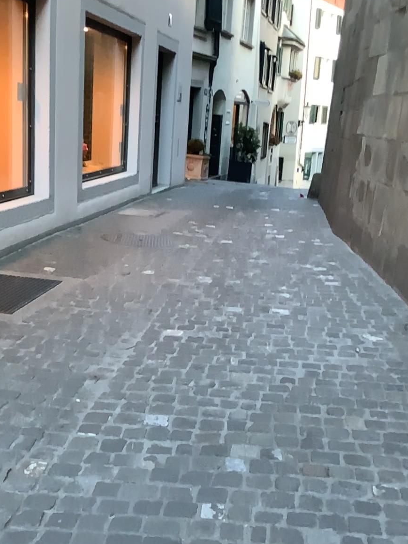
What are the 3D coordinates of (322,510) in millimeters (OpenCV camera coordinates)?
(373, 750, 2332)

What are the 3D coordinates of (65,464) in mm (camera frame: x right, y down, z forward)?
(-485, 676, 2584)

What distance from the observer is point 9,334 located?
3.92 metres

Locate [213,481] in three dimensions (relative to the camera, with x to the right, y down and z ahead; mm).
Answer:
(32, 710, 2498)

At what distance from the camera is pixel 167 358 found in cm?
368

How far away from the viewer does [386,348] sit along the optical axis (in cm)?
390

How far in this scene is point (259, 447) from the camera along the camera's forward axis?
2.77 meters

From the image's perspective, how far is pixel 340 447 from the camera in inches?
110

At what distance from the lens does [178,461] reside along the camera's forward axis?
265 cm

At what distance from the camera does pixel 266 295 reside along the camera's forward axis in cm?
496

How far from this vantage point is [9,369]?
3.43 meters

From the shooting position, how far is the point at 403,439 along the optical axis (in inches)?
112
